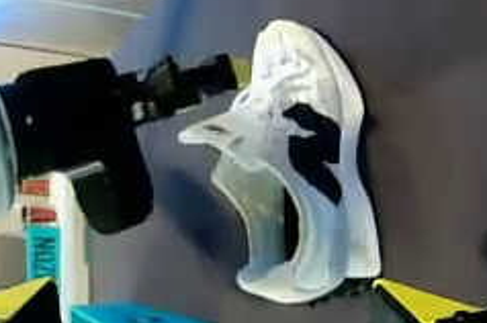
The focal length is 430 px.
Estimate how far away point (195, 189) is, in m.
0.679
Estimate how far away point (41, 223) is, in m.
1.817
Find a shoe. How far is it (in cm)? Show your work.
Position in the image: (285, 140)
Opposite edges: (221, 190), (359, 135)
Apparent size = √((359 − 221)² + (190 − 135)²) = 149 px
Real size ≈ 14.0 cm
Distance = focal length × real size / apparent size = 430 × 14.0 / 149 = 40.4 cm
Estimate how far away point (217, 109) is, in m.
0.638
